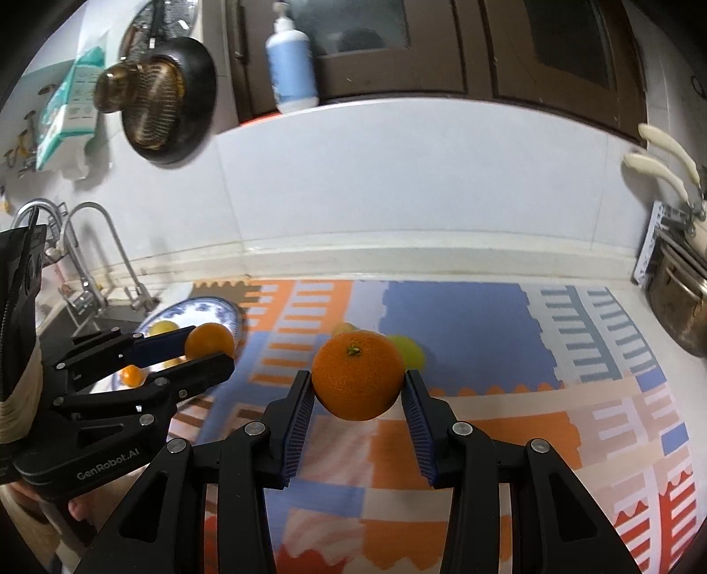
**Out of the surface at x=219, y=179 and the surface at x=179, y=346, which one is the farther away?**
The surface at x=219, y=179.

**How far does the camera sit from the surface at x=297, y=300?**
Approximately 0.363 metres.

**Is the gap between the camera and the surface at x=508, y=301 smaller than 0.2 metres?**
No.

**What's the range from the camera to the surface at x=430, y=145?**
Approximately 0.290 metres.

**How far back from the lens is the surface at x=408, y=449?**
Approximately 0.189 metres.

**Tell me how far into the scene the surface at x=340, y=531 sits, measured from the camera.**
Approximately 0.140 metres.

